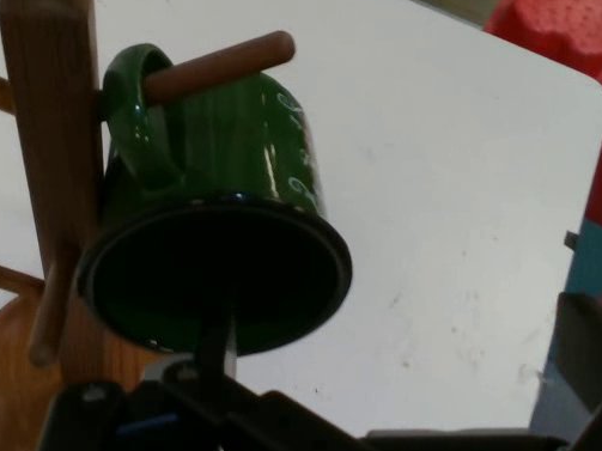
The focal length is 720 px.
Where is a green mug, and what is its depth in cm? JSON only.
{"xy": [224, 250], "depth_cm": 27.8}
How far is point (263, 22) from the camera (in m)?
0.667
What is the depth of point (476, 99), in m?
0.646
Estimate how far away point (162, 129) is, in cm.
22.6
